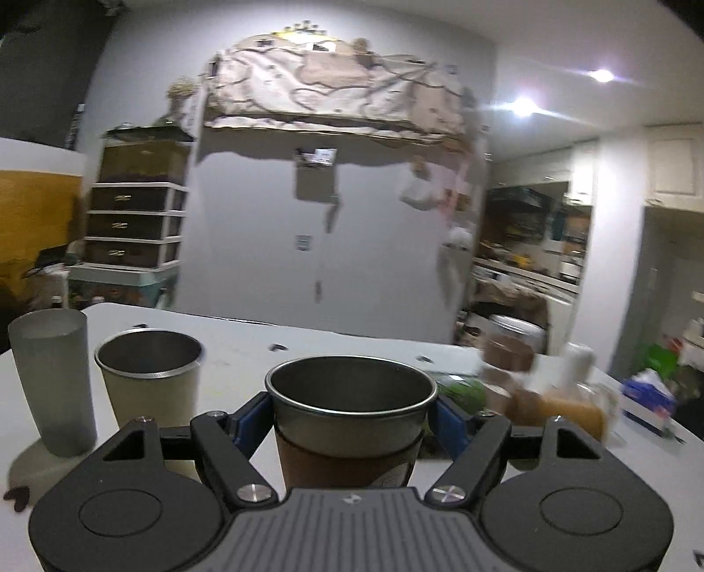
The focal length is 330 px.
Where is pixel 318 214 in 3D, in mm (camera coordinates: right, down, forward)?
(-114, -378, 1110)

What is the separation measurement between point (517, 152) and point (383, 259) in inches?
84.18

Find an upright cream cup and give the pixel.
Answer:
[149,374]

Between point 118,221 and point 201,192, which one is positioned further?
point 201,192

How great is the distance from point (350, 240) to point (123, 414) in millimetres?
1046

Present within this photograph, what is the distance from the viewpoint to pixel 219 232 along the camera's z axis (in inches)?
42.74

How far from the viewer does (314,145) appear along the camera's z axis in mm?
1030

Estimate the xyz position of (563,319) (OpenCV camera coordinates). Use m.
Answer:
(1.375, -0.014, 1.815)

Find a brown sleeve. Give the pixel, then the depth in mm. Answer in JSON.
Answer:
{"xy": [337, 469], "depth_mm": 117}

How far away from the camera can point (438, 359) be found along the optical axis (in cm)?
56.6

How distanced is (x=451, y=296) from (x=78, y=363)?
1.224 metres

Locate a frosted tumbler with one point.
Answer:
(53, 378)

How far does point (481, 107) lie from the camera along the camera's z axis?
103.4 cm

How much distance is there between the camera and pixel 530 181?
2.304m

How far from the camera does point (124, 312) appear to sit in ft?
1.707

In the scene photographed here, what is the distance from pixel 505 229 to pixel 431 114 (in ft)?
8.735

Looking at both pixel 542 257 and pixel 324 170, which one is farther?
pixel 542 257

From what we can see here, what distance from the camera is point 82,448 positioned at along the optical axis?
192 millimetres

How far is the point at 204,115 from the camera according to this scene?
92.5 cm

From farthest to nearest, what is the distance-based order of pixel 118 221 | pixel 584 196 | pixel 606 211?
1. pixel 584 196
2. pixel 606 211
3. pixel 118 221
